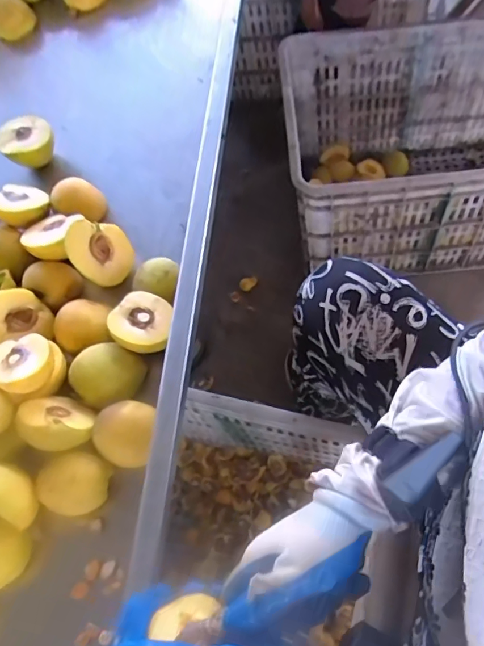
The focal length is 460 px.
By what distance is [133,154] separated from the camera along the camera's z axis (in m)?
0.71

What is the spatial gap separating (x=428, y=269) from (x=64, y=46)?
73.0cm

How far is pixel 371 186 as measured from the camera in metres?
0.76

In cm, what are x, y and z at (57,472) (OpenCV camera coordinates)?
(-17.0, 14.8, 44.8)

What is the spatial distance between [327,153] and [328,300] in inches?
29.74

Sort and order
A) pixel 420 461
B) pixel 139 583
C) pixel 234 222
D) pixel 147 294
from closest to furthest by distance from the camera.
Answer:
1. pixel 420 461
2. pixel 139 583
3. pixel 147 294
4. pixel 234 222

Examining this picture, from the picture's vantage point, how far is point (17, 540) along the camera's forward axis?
0.45m

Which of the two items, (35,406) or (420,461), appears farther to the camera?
(35,406)

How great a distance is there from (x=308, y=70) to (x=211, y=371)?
622 mm

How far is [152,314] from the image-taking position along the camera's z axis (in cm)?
51.1

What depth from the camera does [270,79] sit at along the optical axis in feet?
4.13

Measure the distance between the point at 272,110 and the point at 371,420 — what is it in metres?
0.97

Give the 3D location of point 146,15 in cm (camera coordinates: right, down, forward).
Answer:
(-12.9, -44.8, 84.3)

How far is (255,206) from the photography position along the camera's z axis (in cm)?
110.0

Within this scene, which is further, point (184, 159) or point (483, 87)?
point (483, 87)

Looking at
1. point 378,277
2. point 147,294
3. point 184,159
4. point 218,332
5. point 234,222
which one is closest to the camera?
point 378,277

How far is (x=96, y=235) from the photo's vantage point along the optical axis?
560mm

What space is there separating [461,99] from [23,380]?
3.431 feet

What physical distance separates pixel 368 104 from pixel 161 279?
0.75 m

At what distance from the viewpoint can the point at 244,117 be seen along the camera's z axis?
1.19 m

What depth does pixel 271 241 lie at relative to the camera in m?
1.06

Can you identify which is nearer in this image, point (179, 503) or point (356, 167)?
point (179, 503)

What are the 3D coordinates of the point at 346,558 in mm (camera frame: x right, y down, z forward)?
(74, 168, 289)
